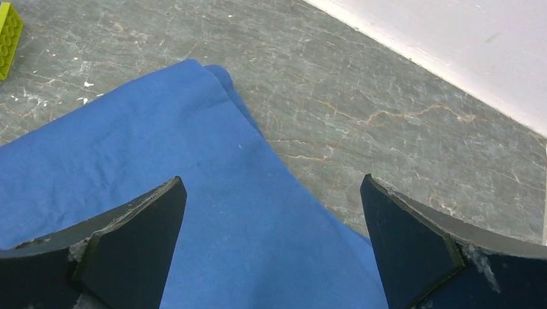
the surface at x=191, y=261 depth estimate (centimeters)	26
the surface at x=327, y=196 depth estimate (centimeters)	38
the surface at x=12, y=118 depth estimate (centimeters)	35
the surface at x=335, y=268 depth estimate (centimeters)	27
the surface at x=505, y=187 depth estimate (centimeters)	44
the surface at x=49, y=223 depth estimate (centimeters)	25
